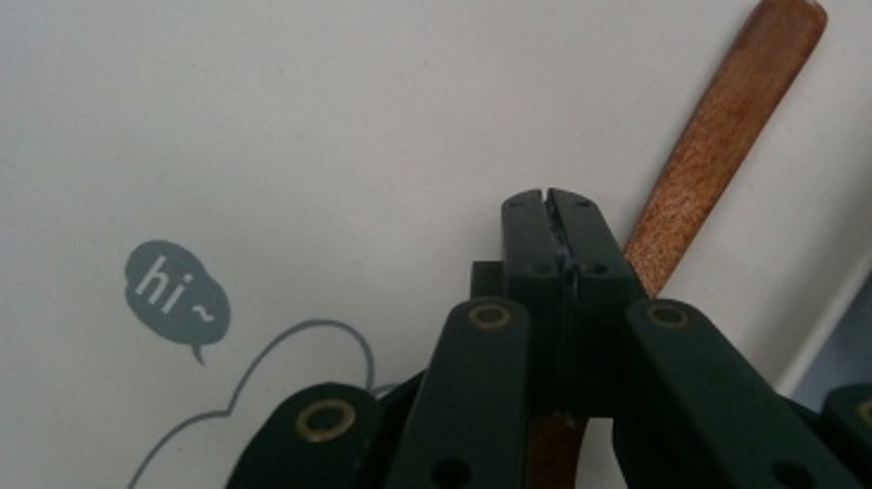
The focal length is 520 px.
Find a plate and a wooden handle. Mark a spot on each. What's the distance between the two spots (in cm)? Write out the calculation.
Plate: at (293, 89), depth ~ 13.5 cm
Wooden handle: at (785, 22), depth ~ 12.1 cm
Difference in the image plane ~ 12.2 cm
Depth difference = 13.5 - 12.1 = 1.4 cm
Total distance = sqrt(difference in the image plane**2 + depth difference**2) = sqrt(12.2**2 + 1.4**2) = 12.3 cm
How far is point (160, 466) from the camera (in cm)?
11.3
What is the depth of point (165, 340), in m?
0.120
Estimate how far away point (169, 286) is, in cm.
12.4
